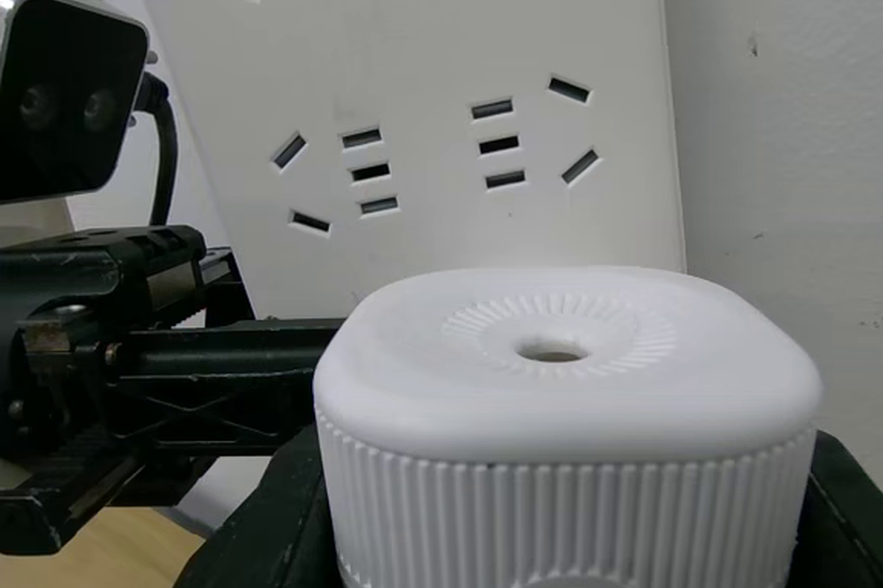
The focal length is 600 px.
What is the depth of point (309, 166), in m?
0.11
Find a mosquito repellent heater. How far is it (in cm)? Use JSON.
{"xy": [568, 457], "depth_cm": 5.6}
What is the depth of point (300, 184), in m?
0.11
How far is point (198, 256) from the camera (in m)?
0.13
